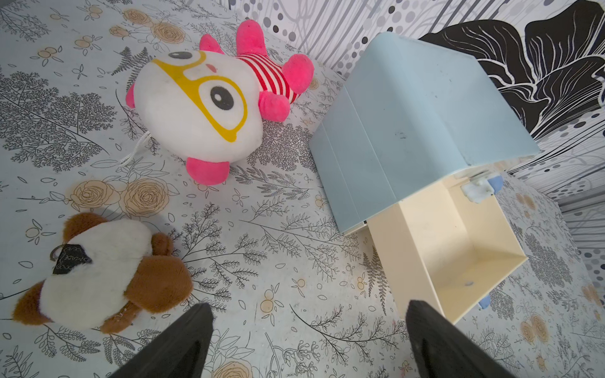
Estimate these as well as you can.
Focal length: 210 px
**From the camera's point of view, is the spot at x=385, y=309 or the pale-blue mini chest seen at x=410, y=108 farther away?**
The spot at x=385, y=309.

